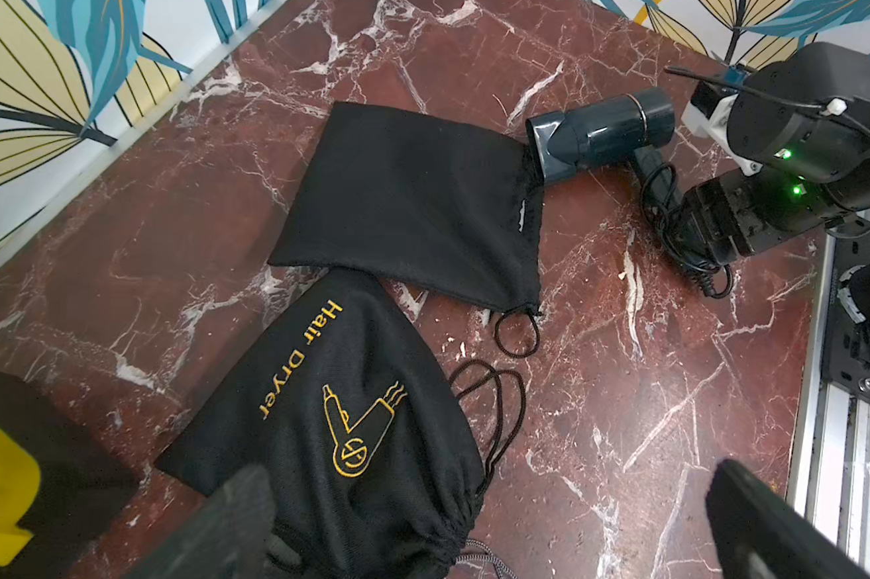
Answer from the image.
Question: How far should the hand move laterally to line up with the black drawstring bag located at x=418, y=206, in cm? Digits only. Positive means left.
Answer: +7.1

Question: In this wrist-cam shot, is the gold dryer logo located at x=360, y=437 on the left or the right side of the fingers?
Answer: left

Question: How far should the end effector advance along its axis to be level with the black drawstring bag located at x=418, y=206, in cm? Digits only.
Answer: 34.1

Question: In this picture, how far from the camera is the gold dryer logo located at x=360, y=437, in cm? Digits only.
Answer: 32.4

